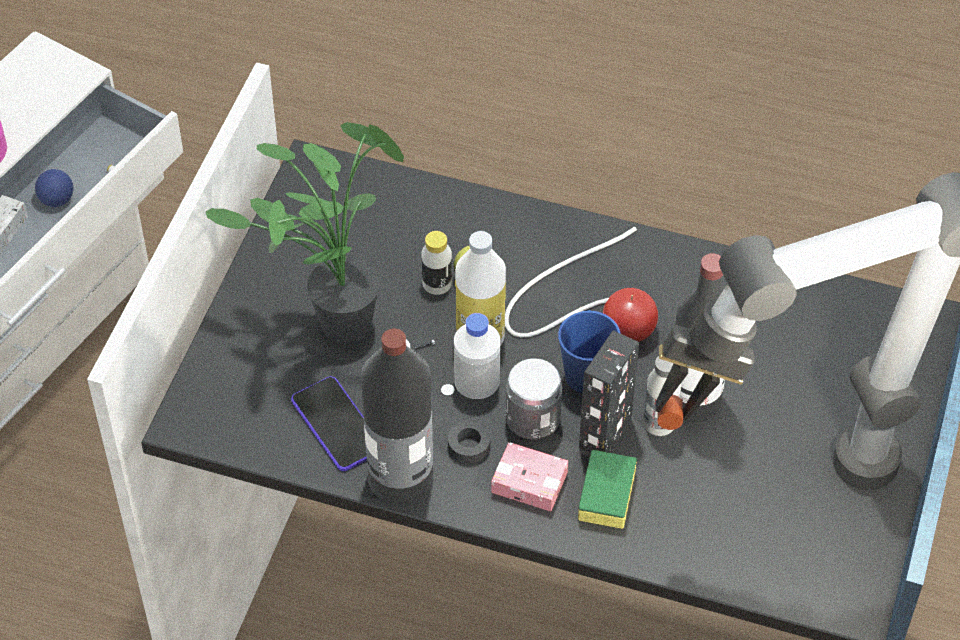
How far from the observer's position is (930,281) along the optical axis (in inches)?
99.39

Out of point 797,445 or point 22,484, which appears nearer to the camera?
point 797,445

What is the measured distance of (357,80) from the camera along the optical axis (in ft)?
14.966

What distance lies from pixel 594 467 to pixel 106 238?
59.88 inches

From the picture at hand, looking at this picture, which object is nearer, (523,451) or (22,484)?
(523,451)

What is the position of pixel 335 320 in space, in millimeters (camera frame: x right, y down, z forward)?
(-199, 1, 2927)

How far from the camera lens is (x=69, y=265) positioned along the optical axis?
3.789 meters

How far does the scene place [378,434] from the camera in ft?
8.874

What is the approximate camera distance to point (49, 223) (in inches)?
146.64

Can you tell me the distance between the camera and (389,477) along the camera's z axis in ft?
9.105

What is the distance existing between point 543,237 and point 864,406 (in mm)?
597

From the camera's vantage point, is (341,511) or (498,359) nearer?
(498,359)

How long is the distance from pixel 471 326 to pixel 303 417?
27.0 centimetres

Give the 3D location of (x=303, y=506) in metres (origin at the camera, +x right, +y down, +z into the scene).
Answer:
(-0.325, 0.343, 3.911)

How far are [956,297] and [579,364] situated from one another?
157.0 cm

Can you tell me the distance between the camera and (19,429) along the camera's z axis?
4013 mm

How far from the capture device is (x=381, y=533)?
12.716 ft
